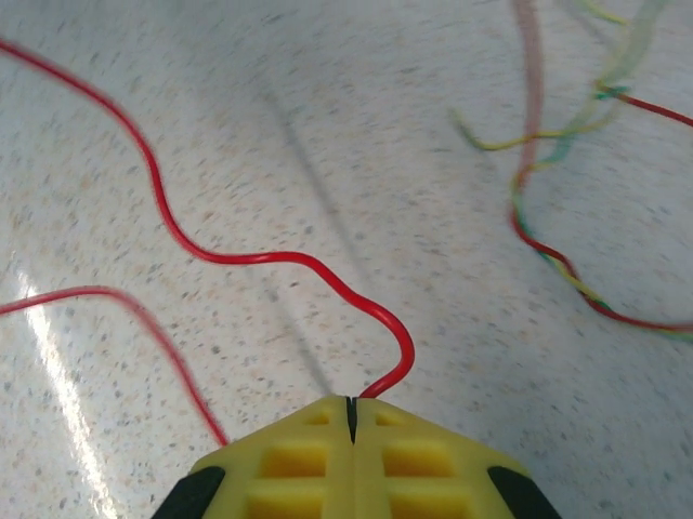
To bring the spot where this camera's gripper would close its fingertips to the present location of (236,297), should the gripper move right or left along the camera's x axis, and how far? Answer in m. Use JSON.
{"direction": "left", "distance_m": 0.055}

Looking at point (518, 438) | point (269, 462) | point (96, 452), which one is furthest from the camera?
point (518, 438)

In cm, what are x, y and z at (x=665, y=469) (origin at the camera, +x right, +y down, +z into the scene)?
(15.6, 10.1, 20.6)

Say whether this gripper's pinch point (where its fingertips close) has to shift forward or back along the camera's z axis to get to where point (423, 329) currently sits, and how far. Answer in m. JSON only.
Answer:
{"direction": "forward", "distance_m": 0.119}

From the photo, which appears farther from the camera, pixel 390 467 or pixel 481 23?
pixel 481 23

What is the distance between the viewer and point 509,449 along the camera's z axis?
0.201m

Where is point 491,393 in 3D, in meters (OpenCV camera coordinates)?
(0.070, 0.063, 0.207)

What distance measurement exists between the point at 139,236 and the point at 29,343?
0.067 metres

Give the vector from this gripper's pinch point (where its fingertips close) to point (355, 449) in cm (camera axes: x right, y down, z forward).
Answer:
(0.0, -0.4, -2.4)

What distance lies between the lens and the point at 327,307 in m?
0.210

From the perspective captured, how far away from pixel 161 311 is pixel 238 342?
1.55 inches

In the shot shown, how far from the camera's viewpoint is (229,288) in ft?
0.678

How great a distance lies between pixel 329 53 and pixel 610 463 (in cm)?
26.5

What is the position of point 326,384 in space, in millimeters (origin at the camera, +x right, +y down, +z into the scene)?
(-10, 57, 200)

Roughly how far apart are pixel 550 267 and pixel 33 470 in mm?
262

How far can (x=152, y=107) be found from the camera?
0.747ft

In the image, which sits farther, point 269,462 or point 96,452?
point 96,452

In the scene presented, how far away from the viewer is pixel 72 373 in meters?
0.189

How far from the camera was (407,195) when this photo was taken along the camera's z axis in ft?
0.755

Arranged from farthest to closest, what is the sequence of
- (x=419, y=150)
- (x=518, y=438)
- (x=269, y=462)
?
(x=419, y=150) → (x=518, y=438) → (x=269, y=462)

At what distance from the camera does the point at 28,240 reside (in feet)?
0.663

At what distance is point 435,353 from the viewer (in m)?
0.209

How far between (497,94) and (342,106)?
3.73 inches

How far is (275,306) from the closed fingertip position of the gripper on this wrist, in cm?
12.1

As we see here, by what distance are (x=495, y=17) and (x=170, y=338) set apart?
0.893ft

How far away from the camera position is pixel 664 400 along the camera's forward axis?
0.215 m

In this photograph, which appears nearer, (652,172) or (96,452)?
(96,452)
